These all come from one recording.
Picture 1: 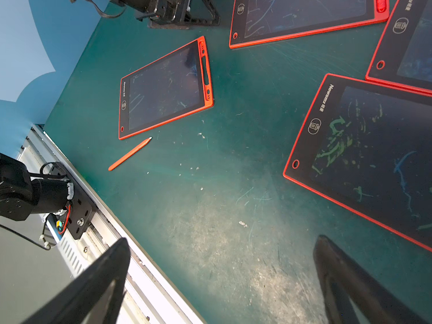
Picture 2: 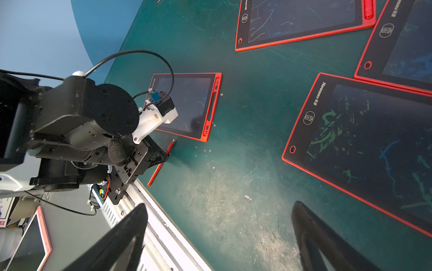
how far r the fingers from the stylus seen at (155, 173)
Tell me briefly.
30 centimeters, roughly.
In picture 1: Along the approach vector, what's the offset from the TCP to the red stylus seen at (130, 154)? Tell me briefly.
The red stylus seen at (130, 154) is 27 centimeters ahead.
